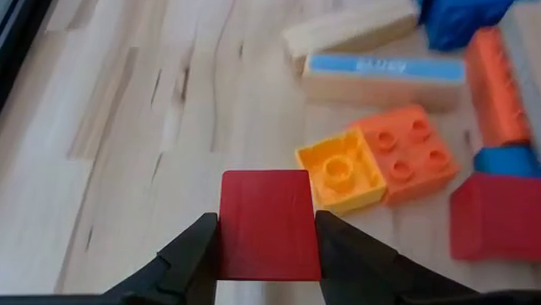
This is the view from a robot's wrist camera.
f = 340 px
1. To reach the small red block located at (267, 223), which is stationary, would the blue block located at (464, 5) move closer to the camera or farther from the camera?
closer
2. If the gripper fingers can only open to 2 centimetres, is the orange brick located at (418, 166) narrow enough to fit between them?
no
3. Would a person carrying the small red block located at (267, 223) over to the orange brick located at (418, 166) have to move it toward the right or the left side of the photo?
right
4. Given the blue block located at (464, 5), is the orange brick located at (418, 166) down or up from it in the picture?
down
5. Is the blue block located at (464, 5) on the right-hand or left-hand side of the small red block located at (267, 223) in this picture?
right
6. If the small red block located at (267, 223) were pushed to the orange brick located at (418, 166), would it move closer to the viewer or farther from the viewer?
farther
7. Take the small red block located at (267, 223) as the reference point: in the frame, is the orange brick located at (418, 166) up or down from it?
up
